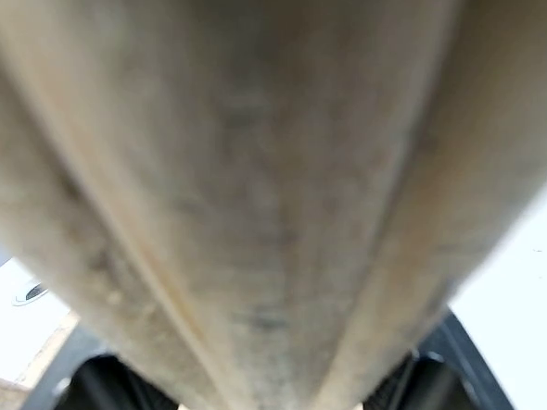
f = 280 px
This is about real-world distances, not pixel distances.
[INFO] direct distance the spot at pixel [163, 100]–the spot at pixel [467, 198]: 4.5 cm
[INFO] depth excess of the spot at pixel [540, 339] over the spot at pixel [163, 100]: 9.2 cm
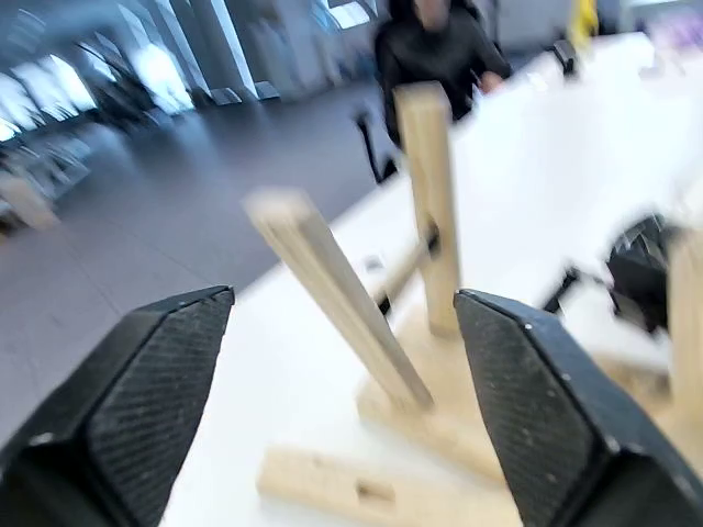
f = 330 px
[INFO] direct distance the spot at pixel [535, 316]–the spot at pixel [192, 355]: 7.6 cm
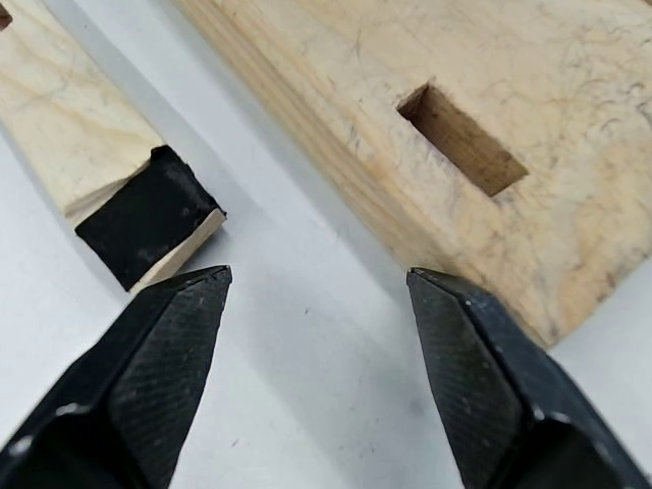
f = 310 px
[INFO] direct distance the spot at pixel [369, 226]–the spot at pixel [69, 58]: 12.7 cm
